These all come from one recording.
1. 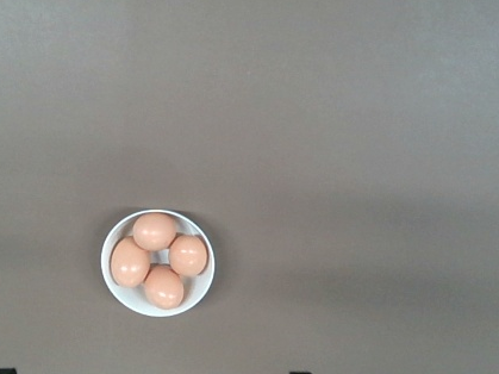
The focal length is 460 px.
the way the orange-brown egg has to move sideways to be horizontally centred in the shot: right.
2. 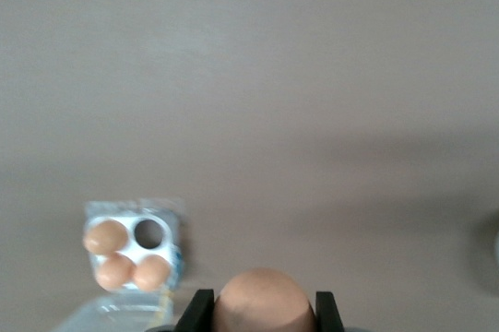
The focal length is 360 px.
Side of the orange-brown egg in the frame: left.
